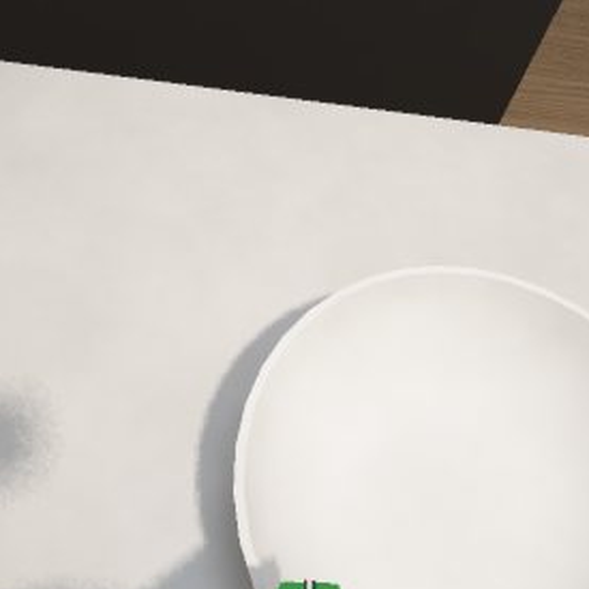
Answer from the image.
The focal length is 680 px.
(1) Please determine whether the surface at (547, 106) is closer to the camera than the surface at (170, 232). (yes/no)
Solution: No
(2) The surface at (270, 61) is how far from the camera?
Solution: Seen from the camera, the surface at (270, 61) lies at a depth of 0.699 m.
(3) Identify whichever of the surface at (133, 129) and the bowl at pixel (493, 525) lies farther from the camera.
Solution: Of the surface at (133, 129) and the bowl at pixel (493, 525), the camera is farther from the surface at (133, 129).
(4) From where the camera sits, does the surface at (303, 195) lie nearer than the surface at (161, 476)? (yes/no)
Solution: No
